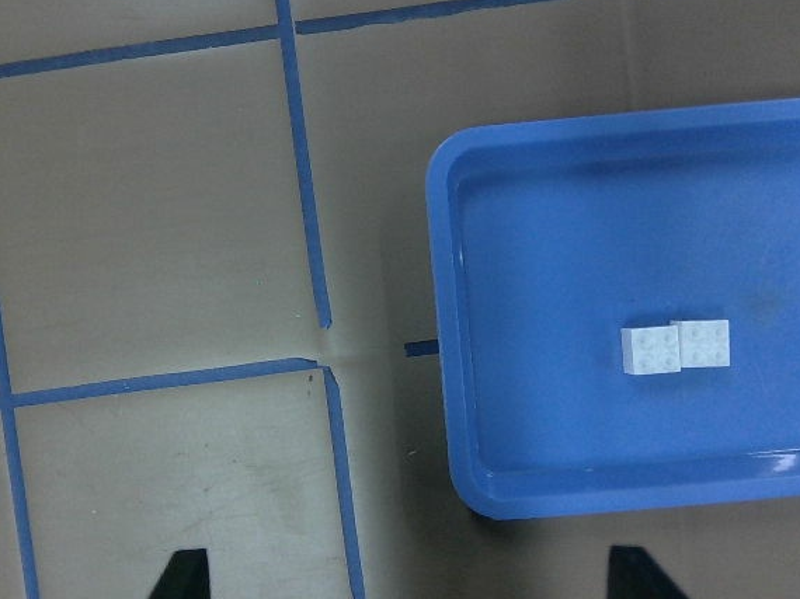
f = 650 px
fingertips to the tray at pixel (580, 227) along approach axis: 313 mm
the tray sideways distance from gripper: 143 mm right
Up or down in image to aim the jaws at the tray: up
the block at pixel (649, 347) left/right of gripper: right
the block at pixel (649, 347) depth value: 444 mm
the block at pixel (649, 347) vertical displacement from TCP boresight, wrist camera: 9 mm up
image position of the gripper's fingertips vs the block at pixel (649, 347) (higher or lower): lower
